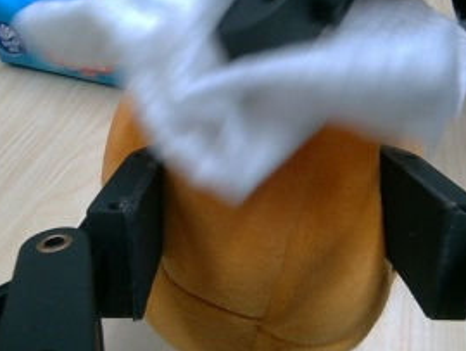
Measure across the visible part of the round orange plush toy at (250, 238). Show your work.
Actual size: about 5.3 cm
Edge pixels: (164, 238), (382, 238)
Size in the image = 382 - 164 = 218 px
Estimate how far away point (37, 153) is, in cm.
24.4
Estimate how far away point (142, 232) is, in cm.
7.6
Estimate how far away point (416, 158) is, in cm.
9.2
